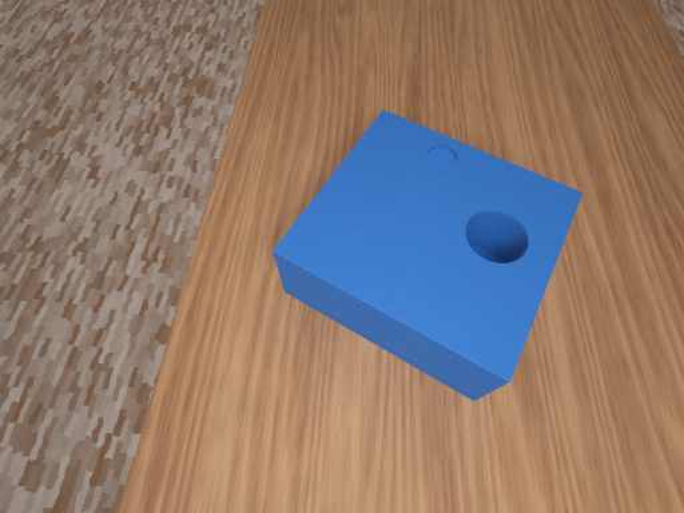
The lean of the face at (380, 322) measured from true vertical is 0 degrees.
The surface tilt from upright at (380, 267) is 90 degrees.
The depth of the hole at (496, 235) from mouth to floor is 50 mm.
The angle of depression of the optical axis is 62 degrees.
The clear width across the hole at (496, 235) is 42 mm.
